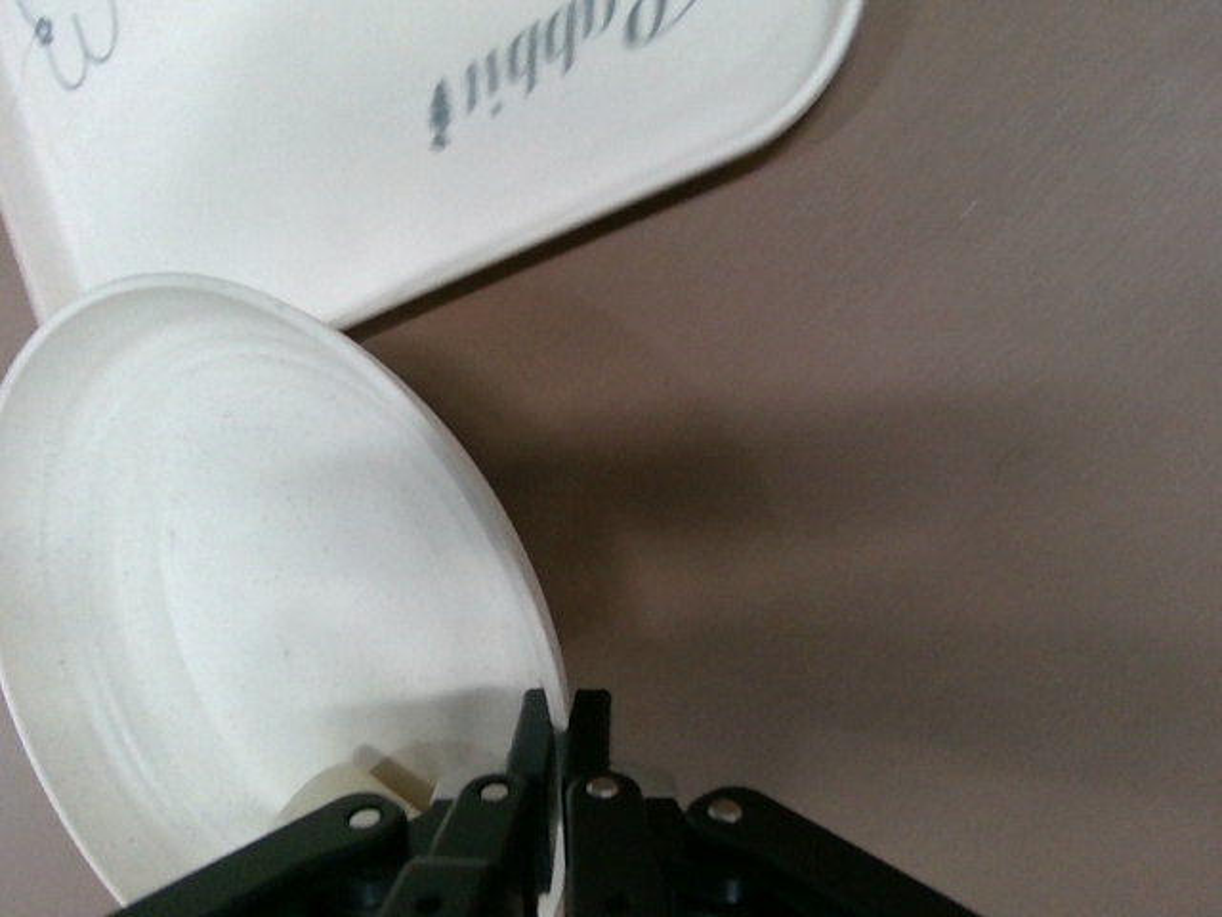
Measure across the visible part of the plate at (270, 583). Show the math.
True span ≈ 13.5 cm
Edges: (144, 279), (318, 771)
Span in the image = √((318 − 144)² + (771 − 279)²) = 522 px
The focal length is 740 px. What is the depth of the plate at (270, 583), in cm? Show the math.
Distance = focal length × true span ÷ span in the image = 740 × 13.5 ÷ 522 = 19.1 cm
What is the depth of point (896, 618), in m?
0.17
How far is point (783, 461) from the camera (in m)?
0.18
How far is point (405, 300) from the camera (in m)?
0.21
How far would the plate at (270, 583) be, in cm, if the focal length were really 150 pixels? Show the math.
Distance = focal length × true span ÷ span in the image = 150 × 13.5 ÷ 522 = 3.9 cm
